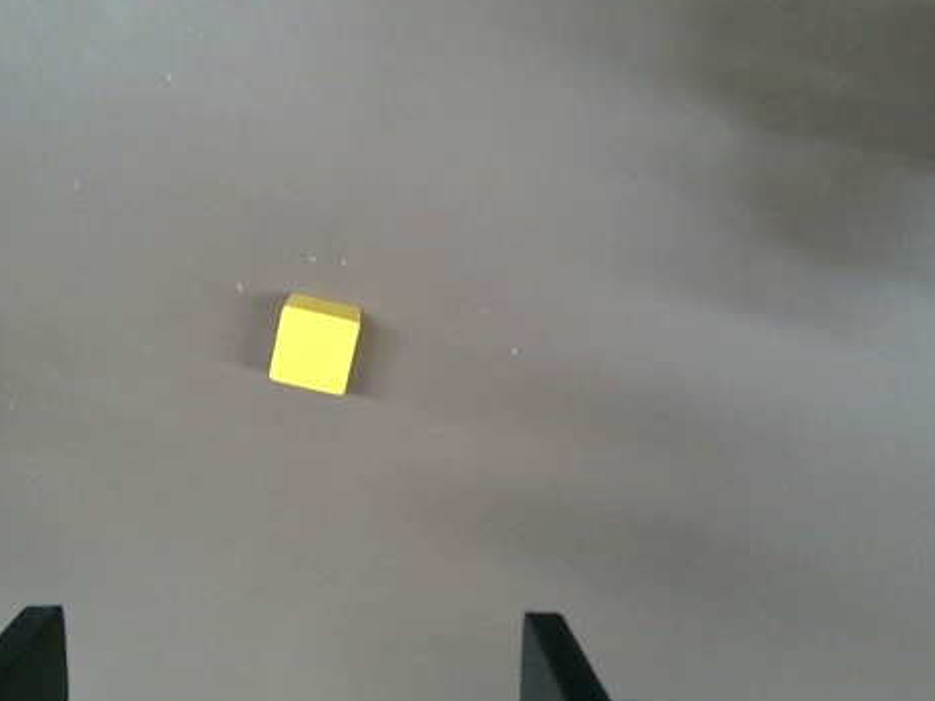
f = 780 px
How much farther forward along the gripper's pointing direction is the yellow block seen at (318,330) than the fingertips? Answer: Estimated 0.331m.
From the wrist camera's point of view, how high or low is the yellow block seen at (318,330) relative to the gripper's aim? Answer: It's 0.033m up.
